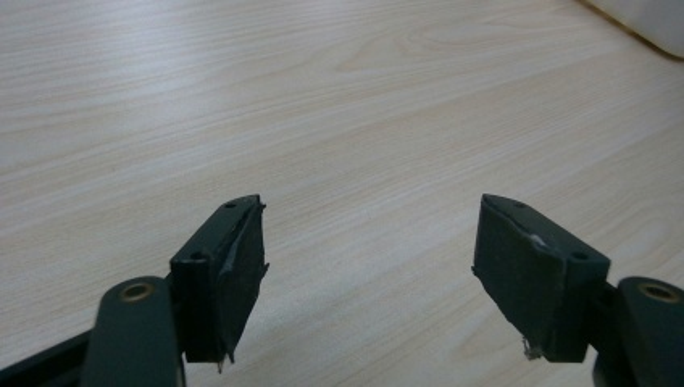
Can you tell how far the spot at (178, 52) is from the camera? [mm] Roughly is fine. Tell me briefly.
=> 224 mm.
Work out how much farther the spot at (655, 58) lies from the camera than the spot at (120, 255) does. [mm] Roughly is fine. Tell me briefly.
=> I'd say 158 mm.
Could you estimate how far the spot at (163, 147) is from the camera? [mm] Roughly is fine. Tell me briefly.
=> 179 mm or so.
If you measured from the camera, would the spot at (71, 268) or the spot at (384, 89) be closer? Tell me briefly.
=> The spot at (71, 268) is nearer.
